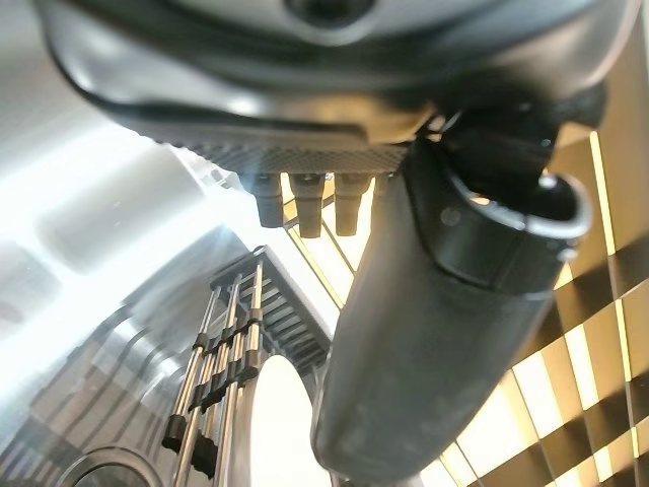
Along the camera's viewing axis, the spot at column 274, row 289 is 46.7 centimeters out.
From where the picture was taken, the spot at column 466, row 265 is about 5.1 centimeters away.
The spot at column 361, row 96 is at a depth of 4.7 centimeters.
The spot at column 508, row 193 lies at roughly 5.3 centimeters from the camera.
From the lens, the spot at column 471, row 394 is about 6.3 centimeters away.
From the viewpoint of this photo, the spot at column 220, row 56 is 4.2 centimeters away.
